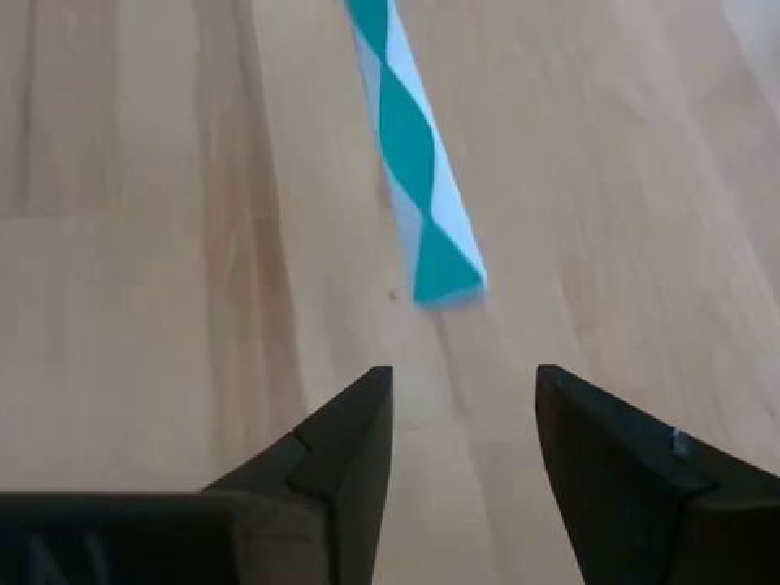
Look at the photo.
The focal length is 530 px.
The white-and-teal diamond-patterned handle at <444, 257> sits 1.1 in from the gripper's fingertips.
